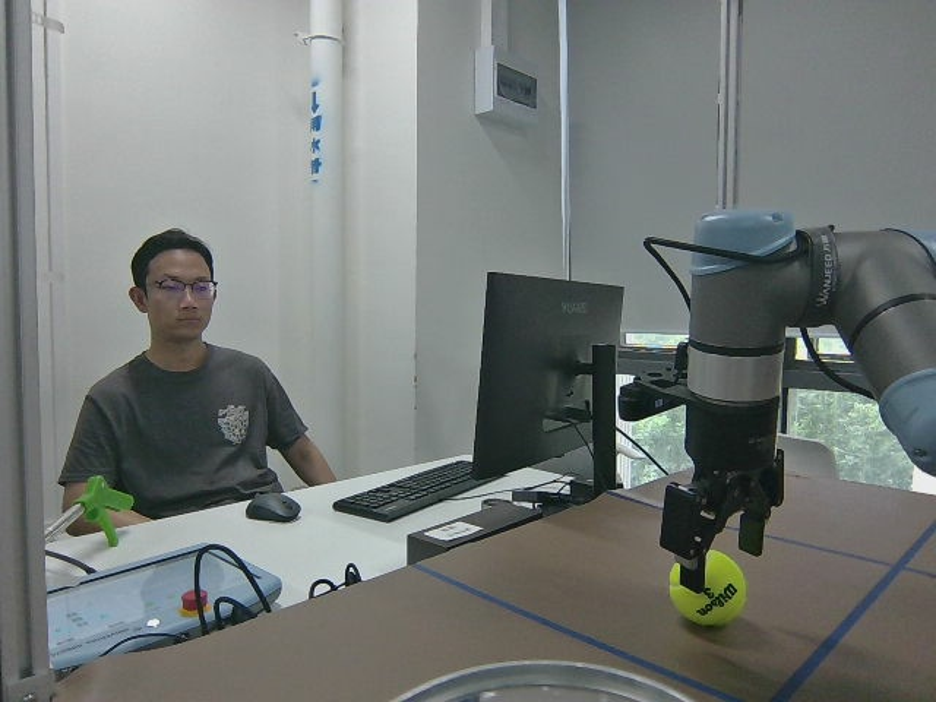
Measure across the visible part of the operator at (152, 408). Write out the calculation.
Actual span ≈ 48.1 cm
Edges: (66, 456), (249, 355)
Span in pixels = √((249 - 66)² + (456 - 355)²) = 209 px
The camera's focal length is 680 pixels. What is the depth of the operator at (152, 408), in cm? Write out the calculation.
Depth = focal length · actual span / span in pixels = 680 · 48.1 / 209 = 156.5 cm
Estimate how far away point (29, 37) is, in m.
0.445
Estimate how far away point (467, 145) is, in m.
2.533
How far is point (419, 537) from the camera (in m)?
0.968
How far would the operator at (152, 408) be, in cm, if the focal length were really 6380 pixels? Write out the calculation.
Depth = focal length · actual span / span in pixels = 6380 · 48.1 / 209 = 1468.3 cm
